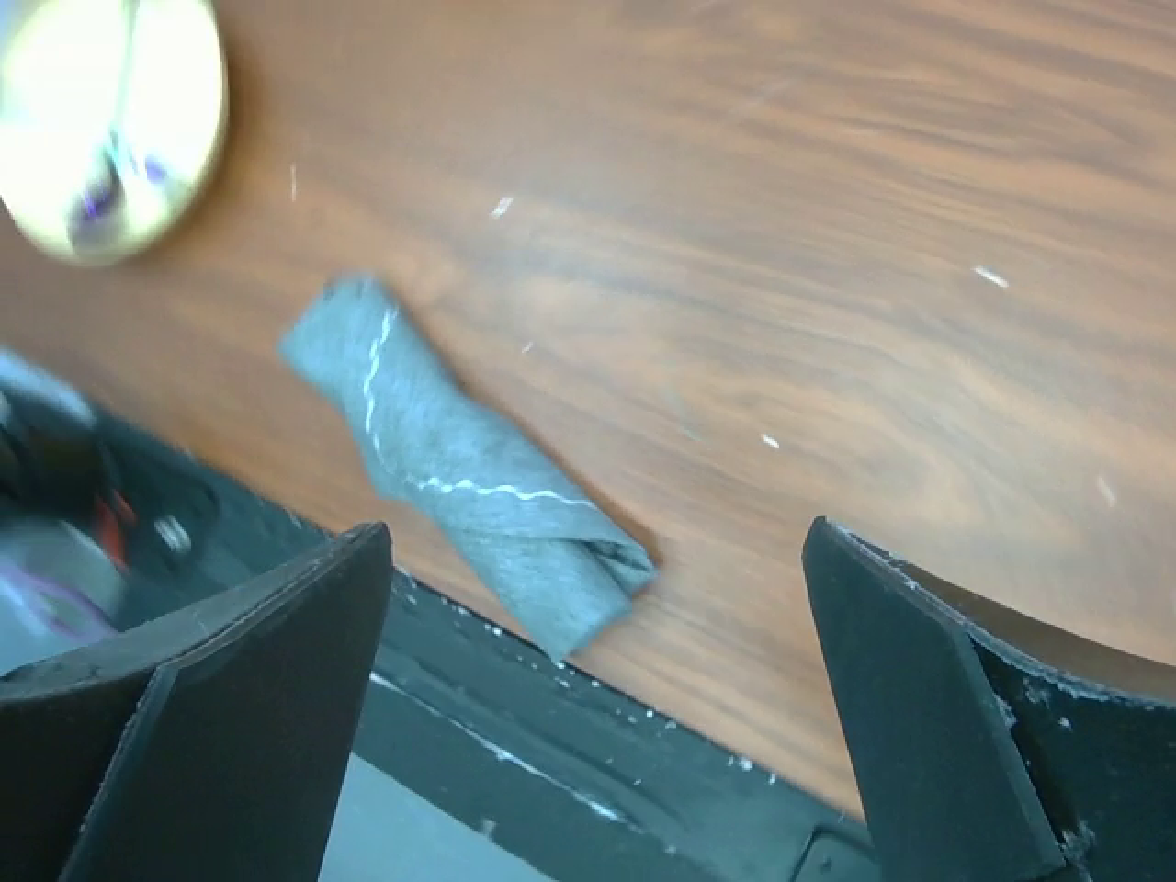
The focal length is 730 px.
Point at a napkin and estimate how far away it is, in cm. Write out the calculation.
Position in the image: (469, 482)
Endpoints: (416, 509), (508, 417)
Apparent size = √((508 − 416)² + (509 − 417)²) = 130 px
Real size ≈ 7.5 cm
Depth = focal length × real size / apparent size = 730 × 7.5 / 130 = 42.1 cm
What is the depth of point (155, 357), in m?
0.50
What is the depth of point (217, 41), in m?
0.47
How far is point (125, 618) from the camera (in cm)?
48.4
